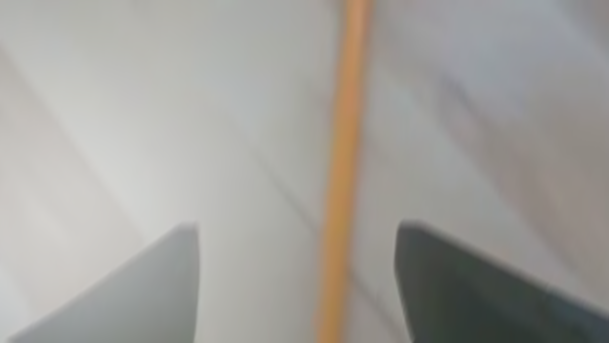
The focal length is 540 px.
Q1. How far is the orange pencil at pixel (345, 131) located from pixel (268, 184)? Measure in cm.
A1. ~3 cm

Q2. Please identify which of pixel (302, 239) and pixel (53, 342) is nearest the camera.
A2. Pixel (53, 342)

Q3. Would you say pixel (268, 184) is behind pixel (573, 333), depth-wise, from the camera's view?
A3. Yes

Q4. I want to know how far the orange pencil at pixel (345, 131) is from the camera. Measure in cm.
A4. ~15 cm

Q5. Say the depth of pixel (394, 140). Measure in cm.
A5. ~15 cm

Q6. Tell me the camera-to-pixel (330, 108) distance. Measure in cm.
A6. ~16 cm

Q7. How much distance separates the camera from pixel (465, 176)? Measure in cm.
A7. ~15 cm

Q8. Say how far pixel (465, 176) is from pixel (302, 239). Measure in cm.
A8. ~5 cm

